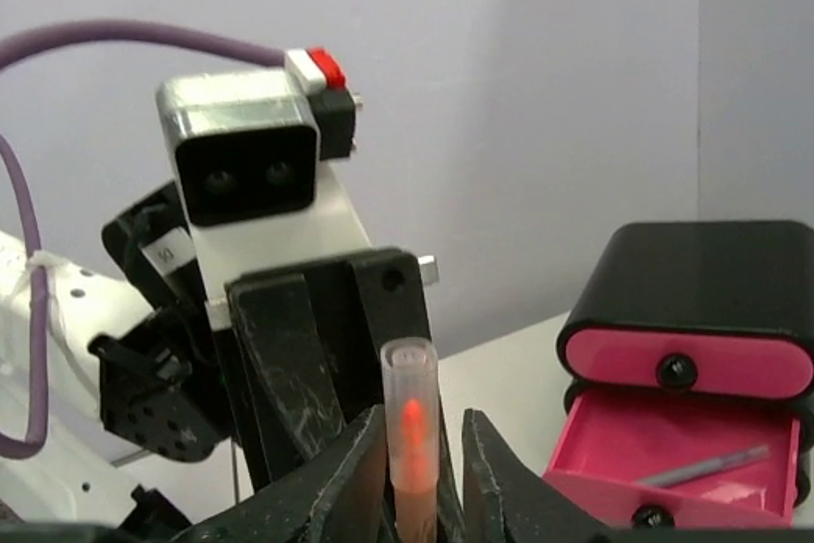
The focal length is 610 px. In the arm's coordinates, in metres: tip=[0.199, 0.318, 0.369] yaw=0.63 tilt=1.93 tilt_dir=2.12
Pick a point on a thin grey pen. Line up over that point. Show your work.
Thin grey pen: pixel (705, 465)
Spot straight below the gripper: (423, 425)
Gap right in the picture ~ 0.157 m
Gap up in the picture ~ 0.247 m (measured parallel to the ground, though from here the point appears below the landing spot)
Picture right, in the arm's axes = (cos(yaw), sin(yaw)) = (cos(0.63), sin(0.63)) = (0.808, 0.589)
Picture up, in the arm's axes = (-sin(yaw), cos(yaw)) = (-0.589, 0.808)
Move = gap right * picture right + gap up * picture up = 0.157 * (0.808, 0.589) + 0.247 * (-0.589, 0.808) = (-0.019, 0.292) m
Target = tip + move = (0.199, 0.318) + (-0.019, 0.292) = (0.180, 0.610) m
Distance to move = sqrt((-0.019)**2 + 0.292**2) = 0.293 m
Lined up already (within 0.02 m)? 0.293 >= 0.02, so no
